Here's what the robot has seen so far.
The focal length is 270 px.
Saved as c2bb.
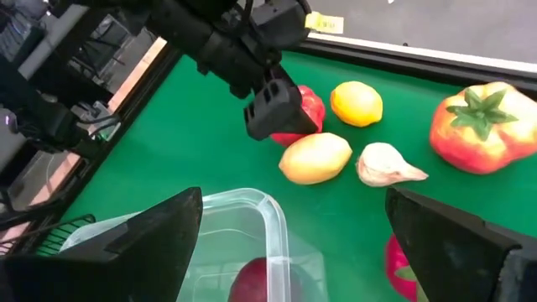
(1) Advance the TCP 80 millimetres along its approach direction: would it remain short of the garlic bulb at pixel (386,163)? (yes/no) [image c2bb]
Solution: yes
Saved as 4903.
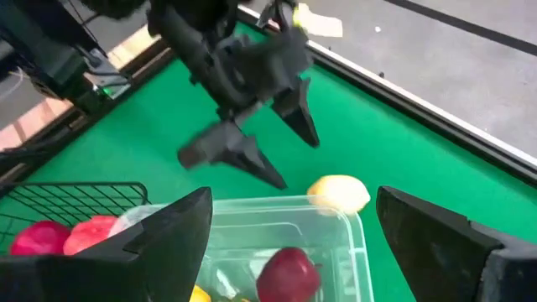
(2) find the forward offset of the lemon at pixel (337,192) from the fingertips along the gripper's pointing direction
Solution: about 219 millimetres
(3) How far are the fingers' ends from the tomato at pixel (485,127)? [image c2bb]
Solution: about 199 millimetres
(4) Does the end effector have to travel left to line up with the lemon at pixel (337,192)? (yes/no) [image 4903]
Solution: no
